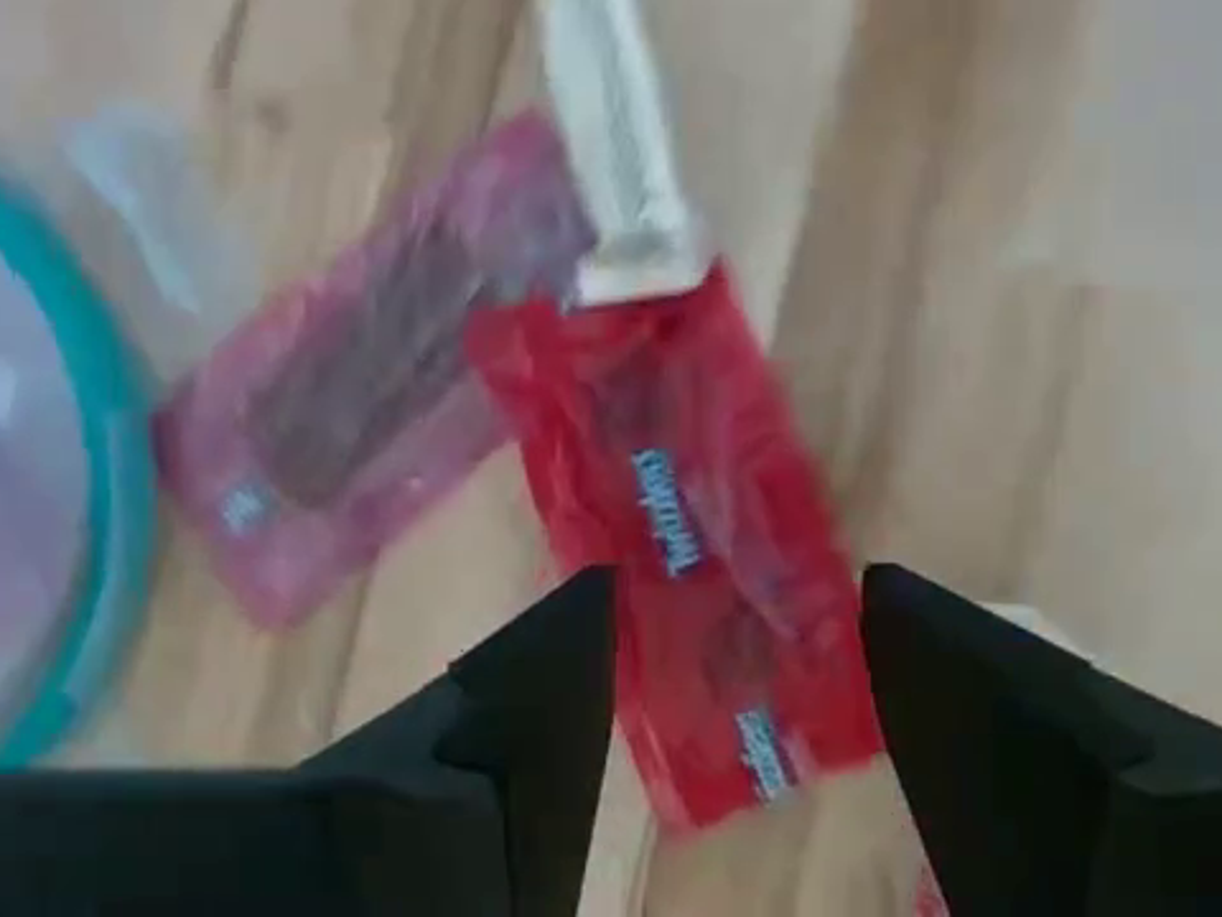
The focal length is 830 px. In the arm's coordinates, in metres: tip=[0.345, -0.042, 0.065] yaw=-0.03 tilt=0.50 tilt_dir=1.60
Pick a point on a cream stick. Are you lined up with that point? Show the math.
Cream stick: pixel (612, 141)
Where the gripper would land: (737, 603)
Offset right in the picture ≈ -0.023 m
Offset up in the picture ≈ 0.088 m
Picture right, in the arm's axes = (cos(yaw), sin(yaw)) = (cos(-0.03), sin(-0.03)) = (1.000, -0.030)
Picture up, in the arm's axes = (-sin(yaw), cos(yaw)) = (0.030, 1.000)
Move = offset right * picture right + offset up * picture up = -0.023 * (1.000, -0.030) + 0.088 * (0.030, 1.000) = (-0.020, 0.089) m
Goal = tip + move = (0.345, -0.042) + (-0.020, 0.089) = (0.325, 0.047) m
Length of the move = sqrt((-0.020)^2 + 0.089^2) = 0.091 m
Lined up (within 0.02 m)? 0.091 >= 0.02, so no
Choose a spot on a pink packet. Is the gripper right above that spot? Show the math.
Pink packet: pixel (350, 406)
Where the gripper would land: (737, 603)
Offset right in the picture ≈ -0.076 m
Offset up in the picture ≈ 0.040 m
Picture right, in the arm's axes = (cos(yaw), sin(yaw)) = (cos(-0.03), sin(-0.03)) = (1.000, -0.030)
Picture up, in the arm's axes = (-sin(yaw), cos(yaw)) = (0.030, 1.000)
Move = offset right * picture right + offset up * picture up = -0.076 * (1.000, -0.030) + 0.040 * (0.030, 1.000) = (-0.075, 0.042) m
Goal = tip + move = (0.345, -0.042) + (-0.075, 0.042) = (0.270, 0.000) m
Length of the move = sqrt((-0.075)^2 + 0.042^2) = 0.086 m
Lined up (within 0.02 m)? 0.086 >= 0.02, so no
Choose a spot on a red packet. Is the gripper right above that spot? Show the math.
Red packet: pixel (681, 561)
Where the gripper would land: (737, 603)
Offset right in the picture ≈ -0.010 m
Offset up in the picture ≈ 0.009 m
Picture right, in the arm's axes = (cos(yaw), sin(yaw)) = (cos(-0.03), sin(-0.03)) = (1.000, -0.030)
Picture up, in the arm's axes = (-sin(yaw), cos(yaw)) = (0.030, 1.000)
Move = offset right * picture right + offset up * picture up = -0.010 * (1.000, -0.030) + 0.009 * (0.030, 1.000) = (-0.010, 0.009) m
Goal = tip + move = (0.345, -0.042) + (-0.010, 0.009) = (0.335, -0.033) m
Length of the move = sqrt((-0.010)^2 + 0.009^2) = 0.013 m
Lined up (within 0.02 m)? 0.013 < 0.02, so yes
